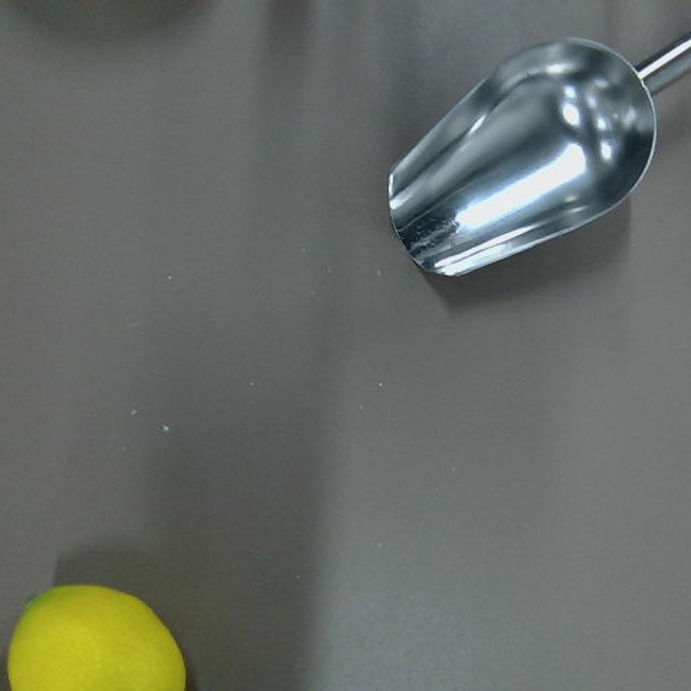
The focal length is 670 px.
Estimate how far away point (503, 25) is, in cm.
39.3
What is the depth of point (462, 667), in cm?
35.7
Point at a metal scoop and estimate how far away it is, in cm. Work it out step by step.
Position in the image: (526, 154)
Endpoints: (558, 41), (632, 190)
Span in the image = sqrt((632 - 558)**2 + (190 - 41)**2) = 166 px
Actual span ~ 8.7 cm
Depth = focal length * actual span / span in the image = 670 * 8.7 / 166 = 35.1 cm
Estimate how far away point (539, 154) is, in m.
0.356
